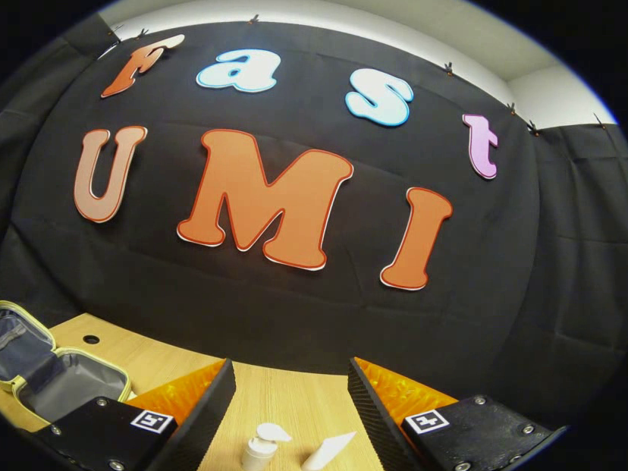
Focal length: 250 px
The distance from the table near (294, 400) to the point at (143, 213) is 66.1 cm.
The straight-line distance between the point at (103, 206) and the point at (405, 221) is 79.5 cm.
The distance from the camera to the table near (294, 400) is 48.5 cm.
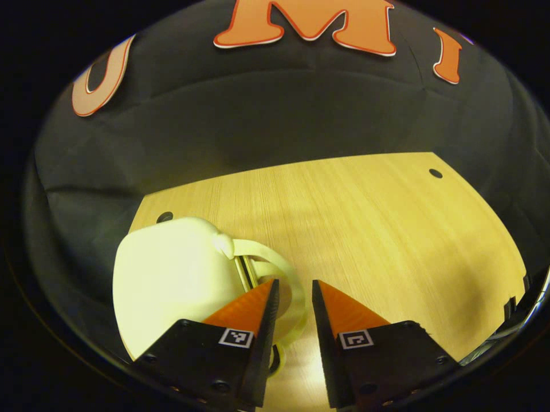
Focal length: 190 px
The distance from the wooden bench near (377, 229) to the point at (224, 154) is 44.6 cm.
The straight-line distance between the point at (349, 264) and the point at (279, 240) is 17.0 cm.
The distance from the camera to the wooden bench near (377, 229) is 40.0 cm.
